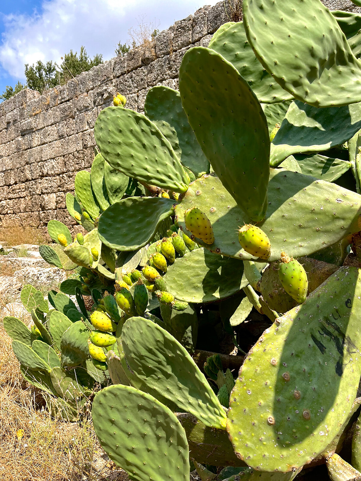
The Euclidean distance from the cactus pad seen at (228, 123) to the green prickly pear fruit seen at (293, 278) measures 26.6 cm.
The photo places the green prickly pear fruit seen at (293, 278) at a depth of 74.5 cm.
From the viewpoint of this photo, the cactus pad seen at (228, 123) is 78.0 cm away.
